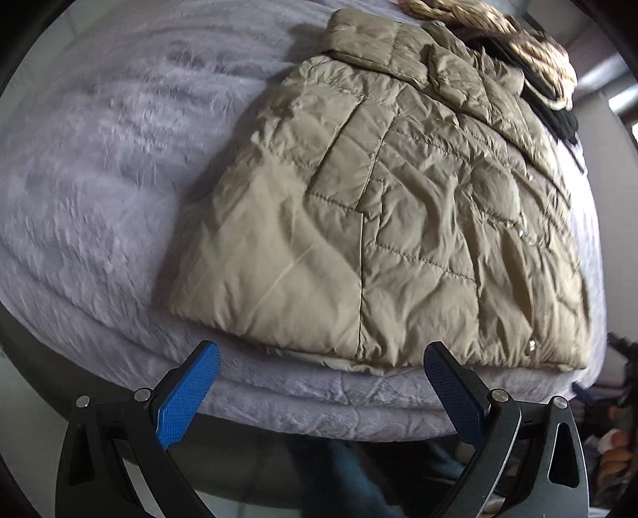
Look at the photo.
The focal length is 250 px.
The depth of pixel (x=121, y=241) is 0.140 m.
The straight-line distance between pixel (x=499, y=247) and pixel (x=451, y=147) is 0.112 m.
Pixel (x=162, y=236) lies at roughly 0.153 m from the camera.
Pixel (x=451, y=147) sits 0.204 m from the camera.
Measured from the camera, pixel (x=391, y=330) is 0.147 m away.
